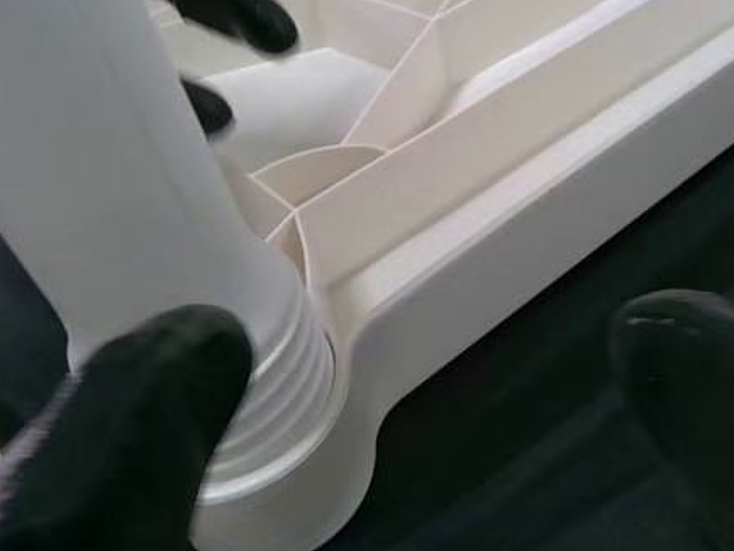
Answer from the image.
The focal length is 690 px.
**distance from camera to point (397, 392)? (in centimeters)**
Roughly 19.1 centimeters from the viewpoint.

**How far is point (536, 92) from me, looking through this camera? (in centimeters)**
Looks like 18.8 centimeters.

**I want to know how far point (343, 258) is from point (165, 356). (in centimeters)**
Close to 9.9 centimeters.

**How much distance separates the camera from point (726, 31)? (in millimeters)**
214 millimeters or so.

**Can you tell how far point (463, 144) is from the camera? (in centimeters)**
Looks like 18.2 centimeters.

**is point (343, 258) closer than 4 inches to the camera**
Nope.

